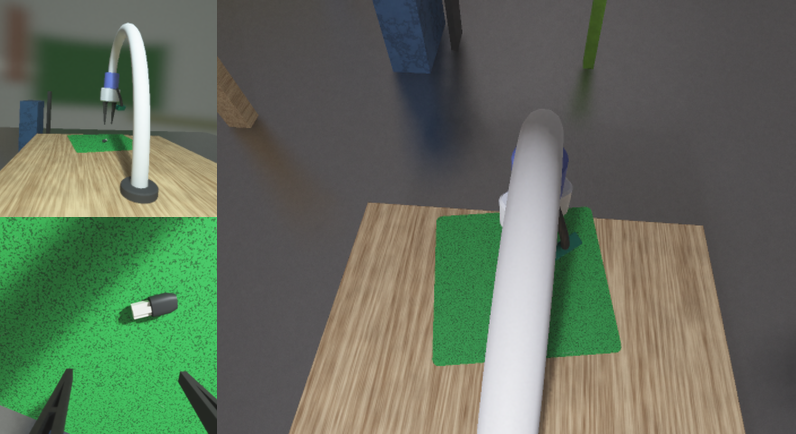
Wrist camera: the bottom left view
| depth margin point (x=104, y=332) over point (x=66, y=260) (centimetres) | 2.5 |
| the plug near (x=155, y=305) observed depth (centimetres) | 15.8 |
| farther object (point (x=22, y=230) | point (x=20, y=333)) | point (x=20, y=333) |
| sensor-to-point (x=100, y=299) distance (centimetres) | 16.7 |
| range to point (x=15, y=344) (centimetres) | 17.7 |
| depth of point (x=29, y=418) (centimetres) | 122.7 |
